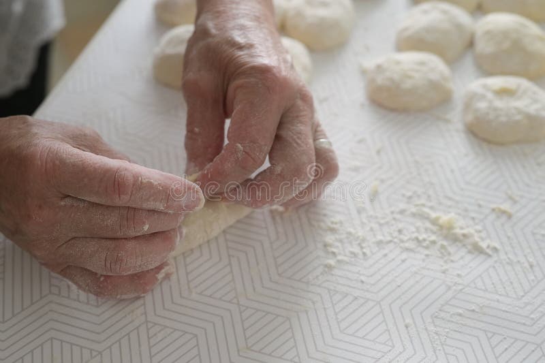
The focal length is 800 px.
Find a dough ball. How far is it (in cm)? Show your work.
Position in the image: (409, 81)
Opposite edges: (367, 82), (452, 80)
Size in pixels = √((452 − 367)² + (82 − 80)²) = 85 px
Actual size ≈ 6.3 cm
Depth = focal length × actual size / size in pixels = 800 × 6.3 / 85 = 59.3 cm
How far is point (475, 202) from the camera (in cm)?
53.4
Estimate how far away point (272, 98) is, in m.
0.478
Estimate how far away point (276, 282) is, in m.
0.496
